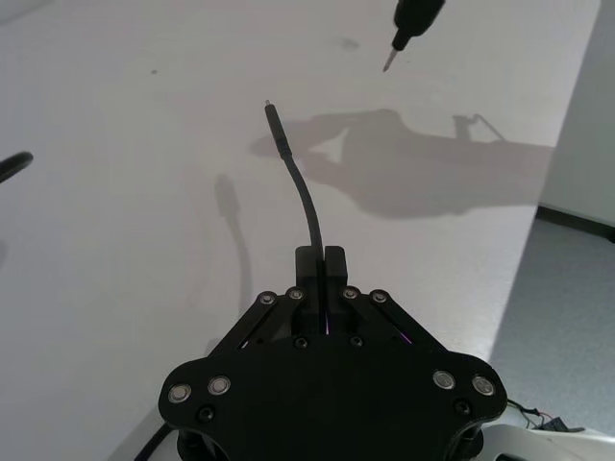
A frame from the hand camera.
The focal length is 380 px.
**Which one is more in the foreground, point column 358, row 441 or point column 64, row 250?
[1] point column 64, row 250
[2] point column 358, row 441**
[2]

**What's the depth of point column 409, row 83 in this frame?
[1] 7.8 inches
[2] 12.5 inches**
[2]

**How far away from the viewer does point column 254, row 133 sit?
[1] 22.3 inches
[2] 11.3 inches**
[2]

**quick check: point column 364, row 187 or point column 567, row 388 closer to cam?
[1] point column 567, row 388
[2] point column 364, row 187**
[2]

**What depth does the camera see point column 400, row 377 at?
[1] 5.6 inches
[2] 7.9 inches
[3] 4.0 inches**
[3]

